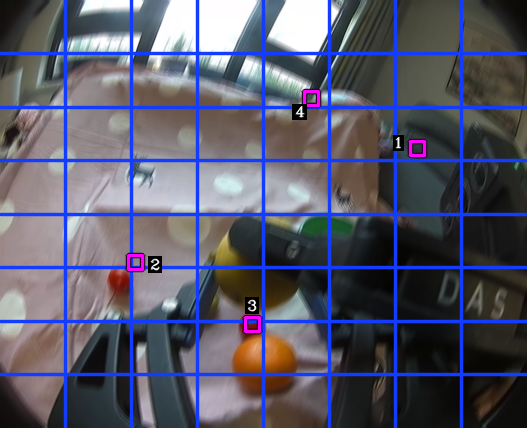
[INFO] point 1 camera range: 30.3 inches
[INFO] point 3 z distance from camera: 7.9 inches
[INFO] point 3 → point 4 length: 34.1 inches
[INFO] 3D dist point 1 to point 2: 46.2 inches
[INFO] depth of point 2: 8.6 inches
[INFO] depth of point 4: 29.7 inches
